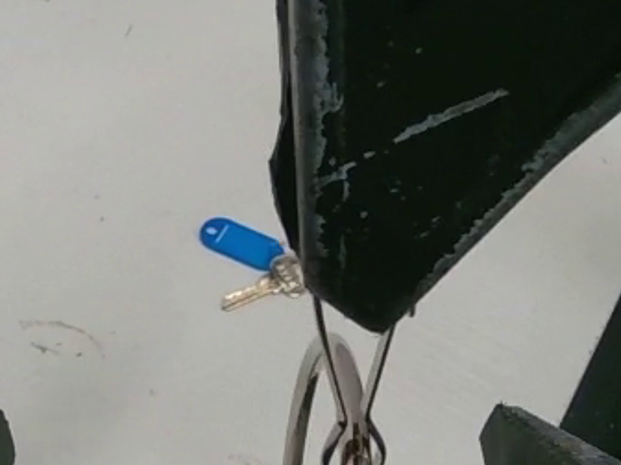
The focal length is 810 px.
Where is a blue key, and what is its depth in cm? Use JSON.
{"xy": [241, 244], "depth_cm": 43.1}
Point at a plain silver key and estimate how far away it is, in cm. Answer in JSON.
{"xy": [246, 292], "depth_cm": 41.4}
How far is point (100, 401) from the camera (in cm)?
37.9
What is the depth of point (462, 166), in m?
0.08
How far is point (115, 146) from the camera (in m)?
0.47
